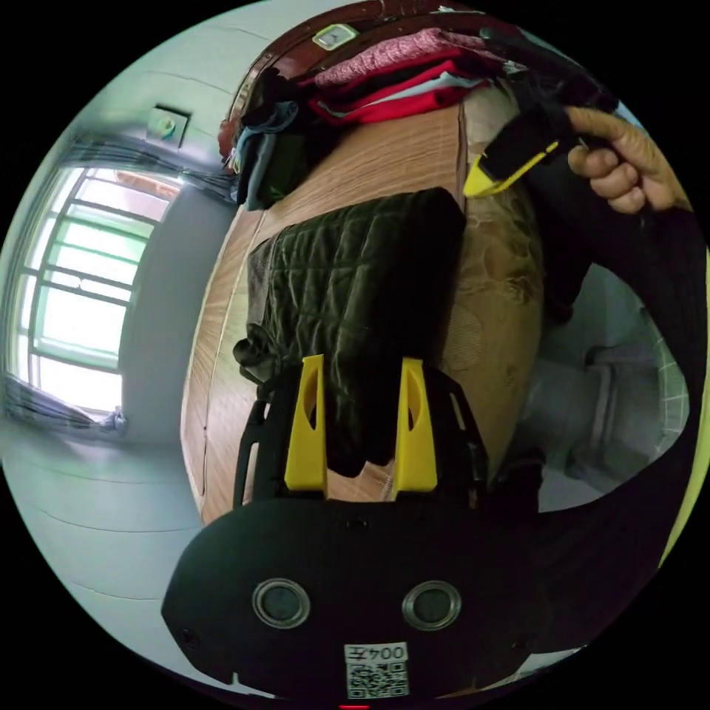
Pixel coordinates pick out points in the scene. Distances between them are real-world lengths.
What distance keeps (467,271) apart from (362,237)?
16.2 centimetres

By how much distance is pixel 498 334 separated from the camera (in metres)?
0.255

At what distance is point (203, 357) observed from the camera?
127.4 cm

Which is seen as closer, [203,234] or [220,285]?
[220,285]

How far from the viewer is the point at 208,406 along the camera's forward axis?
1.036 meters

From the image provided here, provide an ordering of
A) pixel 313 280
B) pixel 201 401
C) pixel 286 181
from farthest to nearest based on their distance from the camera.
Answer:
pixel 201 401
pixel 286 181
pixel 313 280

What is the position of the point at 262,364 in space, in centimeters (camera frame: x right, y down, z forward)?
(-21.6, 0.3, 45.0)

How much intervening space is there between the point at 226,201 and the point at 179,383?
8.529 ft

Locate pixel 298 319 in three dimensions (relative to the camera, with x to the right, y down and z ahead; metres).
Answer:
(-0.109, -0.081, 0.374)

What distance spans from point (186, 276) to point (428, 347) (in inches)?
122.86

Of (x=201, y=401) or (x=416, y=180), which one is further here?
(x=201, y=401)

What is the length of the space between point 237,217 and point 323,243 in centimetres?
212.7

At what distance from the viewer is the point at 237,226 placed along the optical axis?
144.7 cm

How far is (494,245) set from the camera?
254 mm

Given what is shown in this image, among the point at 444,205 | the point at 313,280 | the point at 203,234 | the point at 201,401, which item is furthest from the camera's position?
the point at 203,234

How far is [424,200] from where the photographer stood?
212 millimetres

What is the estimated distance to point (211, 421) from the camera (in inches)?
38.03

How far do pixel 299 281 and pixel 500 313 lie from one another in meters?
0.346

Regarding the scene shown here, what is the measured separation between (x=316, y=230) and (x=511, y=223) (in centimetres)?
34.5

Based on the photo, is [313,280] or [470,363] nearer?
[470,363]

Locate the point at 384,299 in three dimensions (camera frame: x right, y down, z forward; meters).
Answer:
(0.033, -0.075, 0.242)

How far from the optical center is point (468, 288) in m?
0.269

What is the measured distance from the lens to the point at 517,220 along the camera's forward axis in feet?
0.781
